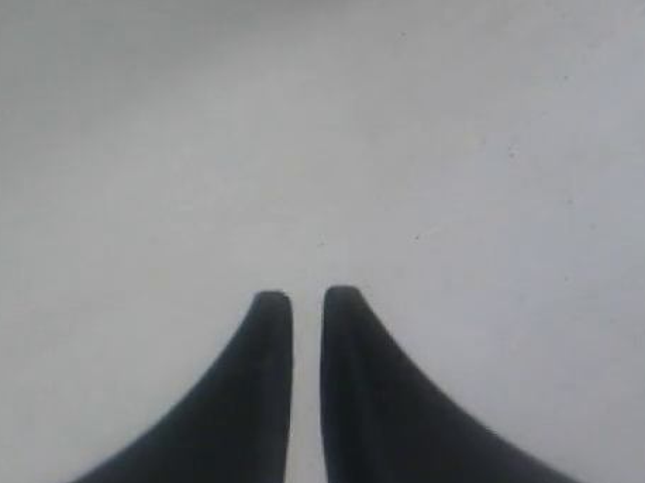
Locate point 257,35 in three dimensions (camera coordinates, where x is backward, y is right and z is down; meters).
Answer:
(-0.427, -0.041, -0.128)

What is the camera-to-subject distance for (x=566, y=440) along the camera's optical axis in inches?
14.23

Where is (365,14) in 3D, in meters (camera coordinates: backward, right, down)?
(-0.419, 0.026, -0.138)

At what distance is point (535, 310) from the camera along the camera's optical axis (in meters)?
0.375

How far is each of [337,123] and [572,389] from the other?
0.635ft

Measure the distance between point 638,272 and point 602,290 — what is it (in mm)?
21

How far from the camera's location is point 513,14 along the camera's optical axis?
0.405 metres

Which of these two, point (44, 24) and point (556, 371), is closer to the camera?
point (556, 371)

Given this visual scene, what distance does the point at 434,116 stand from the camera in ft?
1.319

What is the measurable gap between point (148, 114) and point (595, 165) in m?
0.264

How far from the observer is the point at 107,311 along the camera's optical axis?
40.9 cm

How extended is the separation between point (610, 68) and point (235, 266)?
239 mm

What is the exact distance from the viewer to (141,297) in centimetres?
40.8

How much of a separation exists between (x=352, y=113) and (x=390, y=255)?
3.48 inches

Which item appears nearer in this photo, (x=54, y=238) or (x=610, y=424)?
(x=610, y=424)

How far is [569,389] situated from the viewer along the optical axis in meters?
0.366

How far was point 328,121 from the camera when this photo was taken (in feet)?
1.348

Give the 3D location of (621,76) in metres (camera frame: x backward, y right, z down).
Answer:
(-0.390, 0.166, -0.092)

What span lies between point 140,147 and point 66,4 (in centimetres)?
11.5

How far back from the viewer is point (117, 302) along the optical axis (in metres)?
0.410
